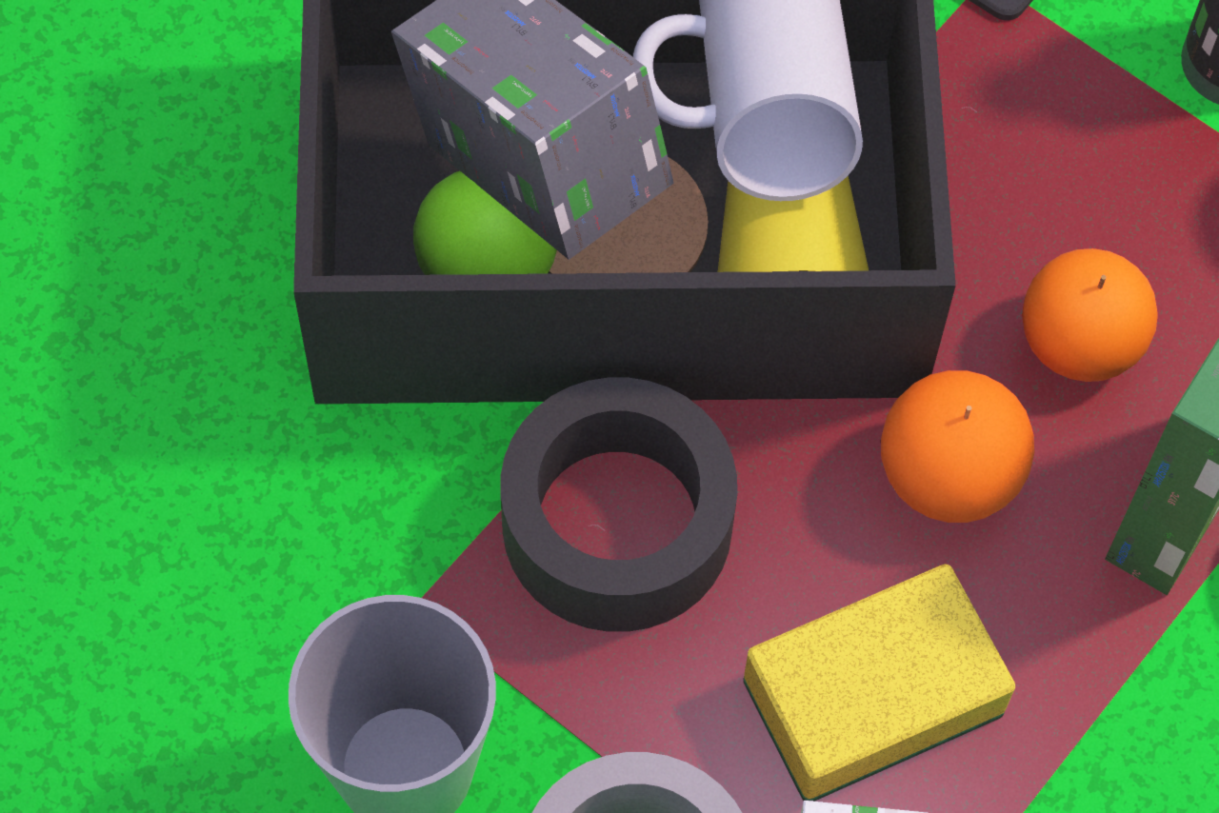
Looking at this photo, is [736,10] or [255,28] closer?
[736,10]

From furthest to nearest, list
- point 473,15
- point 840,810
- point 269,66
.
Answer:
1. point 269,66
2. point 473,15
3. point 840,810

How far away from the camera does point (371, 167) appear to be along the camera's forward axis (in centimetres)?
144.6

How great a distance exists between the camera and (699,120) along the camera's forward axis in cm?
132.6

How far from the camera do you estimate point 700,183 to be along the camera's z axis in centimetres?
144.4

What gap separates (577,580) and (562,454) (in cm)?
8.0

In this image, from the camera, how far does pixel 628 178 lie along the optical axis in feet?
4.322

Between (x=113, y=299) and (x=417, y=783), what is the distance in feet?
1.134

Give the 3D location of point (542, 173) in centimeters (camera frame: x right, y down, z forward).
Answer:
(-3.0, -10.5, 127.9)

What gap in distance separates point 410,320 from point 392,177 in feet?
0.503

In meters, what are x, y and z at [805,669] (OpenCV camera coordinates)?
(0.089, 0.120, 1.295)

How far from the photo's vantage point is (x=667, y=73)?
1.471m

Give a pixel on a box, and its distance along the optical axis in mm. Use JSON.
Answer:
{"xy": [536, 113], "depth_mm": 1275}

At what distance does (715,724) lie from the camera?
1326 millimetres

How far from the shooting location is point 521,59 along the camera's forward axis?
1299 mm

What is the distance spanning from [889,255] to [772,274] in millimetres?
153

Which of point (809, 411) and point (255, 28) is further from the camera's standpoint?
point (255, 28)

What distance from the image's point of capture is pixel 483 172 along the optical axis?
1345 millimetres
